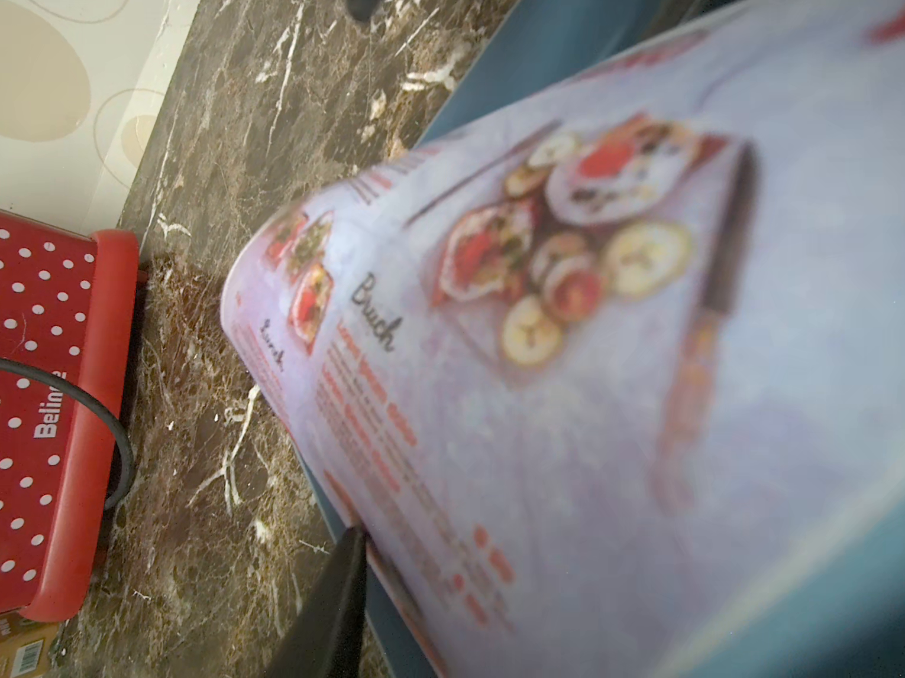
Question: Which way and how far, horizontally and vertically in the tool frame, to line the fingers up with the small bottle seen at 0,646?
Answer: left: 30.7 cm; down: 23.8 cm

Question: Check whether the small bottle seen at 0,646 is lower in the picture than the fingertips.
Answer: yes

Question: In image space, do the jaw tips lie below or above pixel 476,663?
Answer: above

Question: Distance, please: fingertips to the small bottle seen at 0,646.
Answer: approx. 40.0 cm

